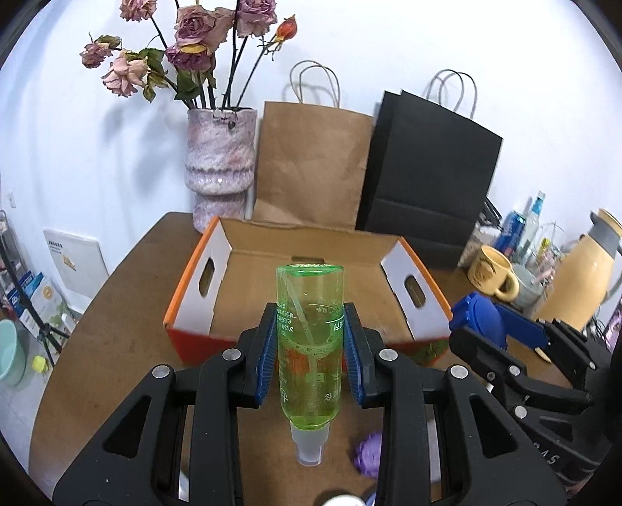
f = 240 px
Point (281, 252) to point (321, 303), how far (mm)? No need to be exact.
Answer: I get 314 mm.
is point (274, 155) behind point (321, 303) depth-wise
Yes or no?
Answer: yes
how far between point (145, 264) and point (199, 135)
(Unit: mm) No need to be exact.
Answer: Straight line: 226 mm.
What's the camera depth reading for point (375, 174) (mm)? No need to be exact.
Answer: About 390 mm from the camera.
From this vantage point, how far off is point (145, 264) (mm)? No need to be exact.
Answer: It's roughly 330 mm from the lens.
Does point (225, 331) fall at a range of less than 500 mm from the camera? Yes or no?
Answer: yes
